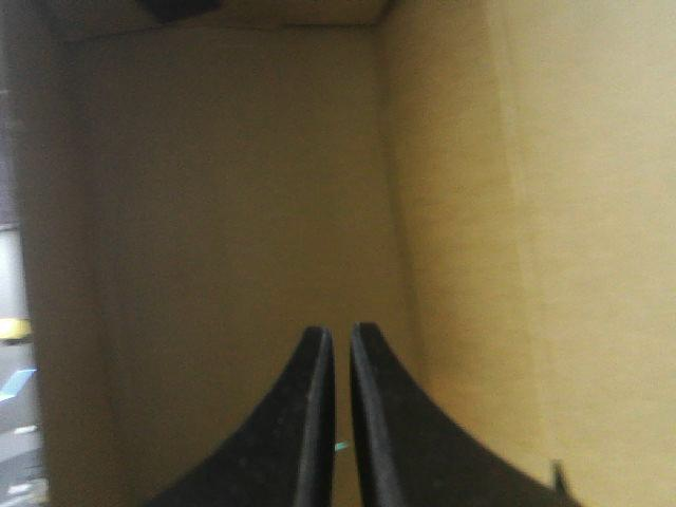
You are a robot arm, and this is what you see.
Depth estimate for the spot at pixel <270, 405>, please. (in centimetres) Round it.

8 centimetres.

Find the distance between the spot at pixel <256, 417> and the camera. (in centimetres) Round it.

8 centimetres.

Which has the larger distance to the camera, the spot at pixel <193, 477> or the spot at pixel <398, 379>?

The spot at pixel <398, 379>.

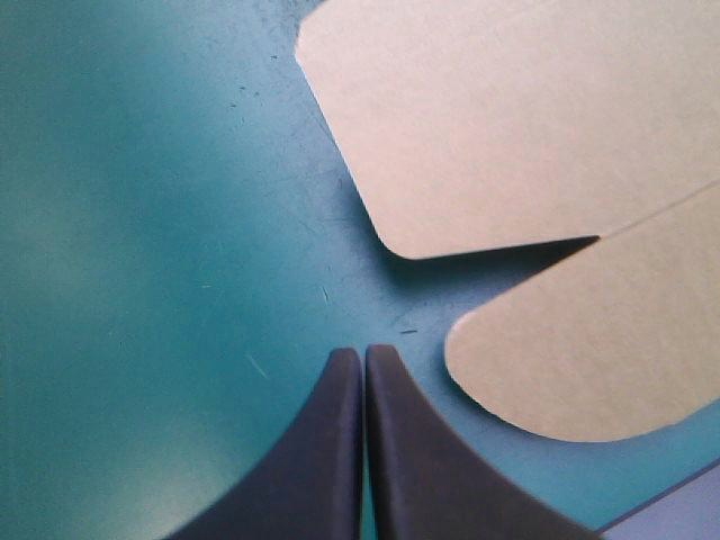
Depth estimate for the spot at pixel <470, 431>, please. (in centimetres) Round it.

29 centimetres.

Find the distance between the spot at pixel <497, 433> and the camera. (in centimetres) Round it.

29 centimetres.

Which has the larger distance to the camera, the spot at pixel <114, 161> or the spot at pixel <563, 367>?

The spot at pixel <114, 161>.

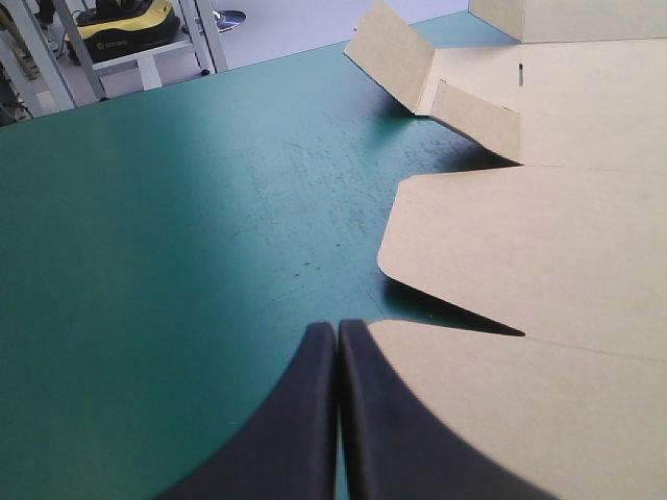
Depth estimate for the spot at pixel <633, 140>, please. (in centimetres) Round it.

46 centimetres.

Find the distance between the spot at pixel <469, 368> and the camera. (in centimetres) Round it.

30 centimetres.

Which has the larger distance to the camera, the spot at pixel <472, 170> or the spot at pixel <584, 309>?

The spot at pixel <472, 170>.

